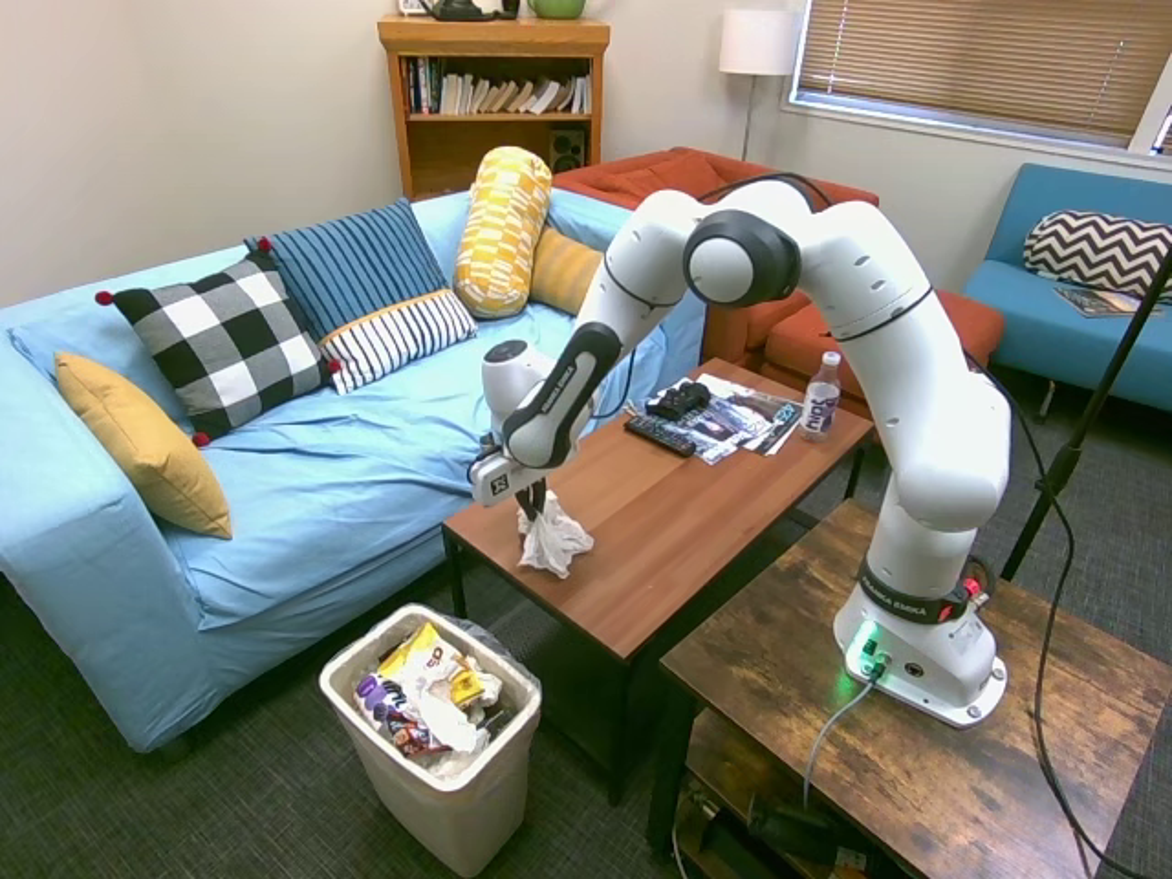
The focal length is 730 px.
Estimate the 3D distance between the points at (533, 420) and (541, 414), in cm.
1.4
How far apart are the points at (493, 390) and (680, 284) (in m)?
0.342
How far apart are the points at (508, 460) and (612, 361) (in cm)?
31.8
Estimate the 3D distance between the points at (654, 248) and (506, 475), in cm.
47.9
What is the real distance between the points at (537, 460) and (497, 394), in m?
0.134
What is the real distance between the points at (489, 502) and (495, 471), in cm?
5.7
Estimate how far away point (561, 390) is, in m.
0.947
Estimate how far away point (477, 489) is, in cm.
116.0
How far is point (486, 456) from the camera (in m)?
1.141
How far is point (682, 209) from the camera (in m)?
0.825
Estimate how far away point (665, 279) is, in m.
0.862
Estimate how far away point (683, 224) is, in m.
0.824
